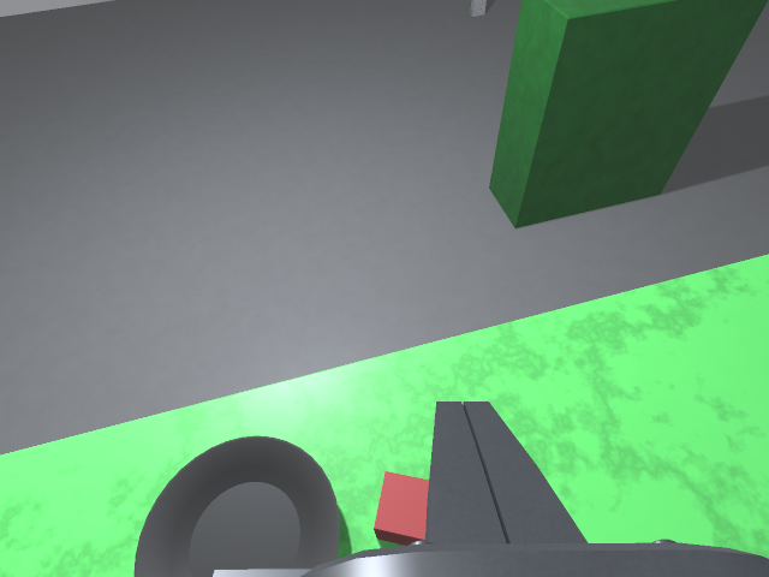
[request] How far across, left or right, is the plate at (x=242, y=512) from the jaws? Reply in plain English.
[reply] 147 millimeters left or so.
[request] How far up or down in the gripper frame must the TCP shift to be aligned with the plate at (x=242, y=512)? Reply in plain English.
[reply] Just 292 millimeters down.
[request] How far does the TCP still need to travel forward to reach the level of the block at (x=401, y=509)? Reply in plain English.
[reply] 167 millimeters along the approach axis.
[request] TCP to the point at (x=227, y=493), side/vertical/depth components? Reply in plain English.
[reply] You'd move 164 millimeters left, 285 millimeters down and 215 millimeters forward.
[request] In the gripper frame, what is the left/right and up/down move toward the block at (x=401, y=509)? Reply in plain English.
[reply] Translate 1 millimeter left and 251 millimeters down.
[request] How far should the fingers shift up or down, in the wrist frame, to be in line with the point at (x=419, y=414)? Reply in plain English.
[reply] That's 248 millimeters down, gripper frame.
[request] Relative to the hand, does the point at (x=516, y=331) fall on the left or right? Reply in plain English.
[reply] Looks like right.
[request] How far must the end effector move forward until its tips are level with the plate at (x=242, y=512)? Reply in plain English.
[reply] Roughly 199 millimeters ahead of the tips.
